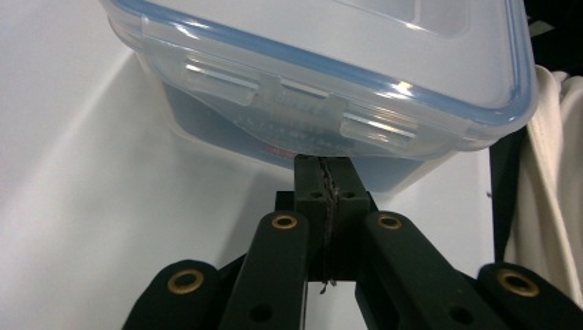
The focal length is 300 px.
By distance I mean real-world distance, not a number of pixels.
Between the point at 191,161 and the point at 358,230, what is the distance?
0.082 m

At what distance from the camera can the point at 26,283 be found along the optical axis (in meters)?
0.102

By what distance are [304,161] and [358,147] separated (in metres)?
0.019

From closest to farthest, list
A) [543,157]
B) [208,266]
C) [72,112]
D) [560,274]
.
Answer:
[208,266] → [72,112] → [560,274] → [543,157]

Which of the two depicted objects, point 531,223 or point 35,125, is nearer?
point 35,125

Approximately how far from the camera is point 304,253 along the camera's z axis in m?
0.062

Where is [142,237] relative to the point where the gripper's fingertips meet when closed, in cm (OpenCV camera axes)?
(-6.7, 2.0, 0.0)

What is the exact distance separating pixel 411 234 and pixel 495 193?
6.46 inches

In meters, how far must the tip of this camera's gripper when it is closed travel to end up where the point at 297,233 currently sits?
0.046

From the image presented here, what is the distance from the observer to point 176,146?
132 millimetres

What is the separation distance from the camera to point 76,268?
0.348ft

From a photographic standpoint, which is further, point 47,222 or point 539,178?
point 539,178

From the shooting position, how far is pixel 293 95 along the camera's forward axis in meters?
0.102

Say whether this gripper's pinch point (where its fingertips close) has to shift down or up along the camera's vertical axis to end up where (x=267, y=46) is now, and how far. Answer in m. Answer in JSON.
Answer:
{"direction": "up", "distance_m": 0.038}

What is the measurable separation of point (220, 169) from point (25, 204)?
0.074m

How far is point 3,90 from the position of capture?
0.434 feet

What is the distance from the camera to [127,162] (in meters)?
0.126

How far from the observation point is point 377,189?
15.2 cm

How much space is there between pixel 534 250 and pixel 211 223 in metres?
0.188

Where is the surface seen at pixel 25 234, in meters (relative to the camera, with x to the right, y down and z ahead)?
(-0.098, 0.025, 0.109)

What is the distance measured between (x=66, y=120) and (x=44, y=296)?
0.072m

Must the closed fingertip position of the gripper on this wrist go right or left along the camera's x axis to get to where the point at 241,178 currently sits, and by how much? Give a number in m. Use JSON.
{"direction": "left", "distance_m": 0.032}

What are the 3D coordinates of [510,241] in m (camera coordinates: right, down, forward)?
(0.141, 0.049, 0.190)

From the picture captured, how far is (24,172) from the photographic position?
4.64 inches

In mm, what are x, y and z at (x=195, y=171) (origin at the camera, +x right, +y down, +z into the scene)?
(-41, 3, 129)

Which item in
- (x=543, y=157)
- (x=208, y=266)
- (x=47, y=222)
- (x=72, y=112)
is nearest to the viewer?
(x=208, y=266)

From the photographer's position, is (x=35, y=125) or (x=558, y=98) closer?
(x=35, y=125)
